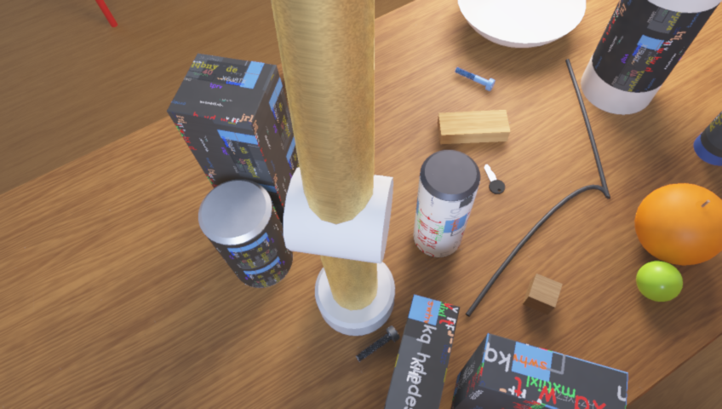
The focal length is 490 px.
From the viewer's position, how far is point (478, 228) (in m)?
0.549

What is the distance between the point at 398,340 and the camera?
1.621 feet

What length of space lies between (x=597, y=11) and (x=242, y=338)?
0.650 meters

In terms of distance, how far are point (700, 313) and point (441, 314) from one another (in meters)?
0.286

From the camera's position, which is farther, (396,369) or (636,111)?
(636,111)

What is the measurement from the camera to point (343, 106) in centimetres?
24.3

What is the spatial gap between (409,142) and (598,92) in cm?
24.1

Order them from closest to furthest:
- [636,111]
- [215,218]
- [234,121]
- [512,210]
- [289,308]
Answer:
1. [234,121]
2. [215,218]
3. [289,308]
4. [512,210]
5. [636,111]

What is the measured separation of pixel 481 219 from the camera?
0.554 meters

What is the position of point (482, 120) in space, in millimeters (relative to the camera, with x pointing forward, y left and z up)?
(597, -147, 102)

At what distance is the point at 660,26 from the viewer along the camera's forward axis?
49.9cm

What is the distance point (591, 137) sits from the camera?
594 millimetres

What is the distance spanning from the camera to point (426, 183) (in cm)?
42.7

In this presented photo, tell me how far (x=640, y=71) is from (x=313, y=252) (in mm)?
444

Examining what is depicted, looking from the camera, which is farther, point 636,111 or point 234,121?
point 636,111

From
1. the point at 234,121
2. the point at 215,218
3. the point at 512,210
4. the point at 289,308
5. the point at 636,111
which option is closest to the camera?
the point at 234,121

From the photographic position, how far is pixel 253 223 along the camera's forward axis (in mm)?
428

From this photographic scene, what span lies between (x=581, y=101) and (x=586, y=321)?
283mm

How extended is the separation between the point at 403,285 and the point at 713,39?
55.3 centimetres

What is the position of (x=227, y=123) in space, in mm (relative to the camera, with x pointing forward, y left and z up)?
(388, 105, 64)

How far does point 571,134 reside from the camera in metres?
0.604

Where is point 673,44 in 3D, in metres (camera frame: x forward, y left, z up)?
(0.514, -0.328, 0.167)
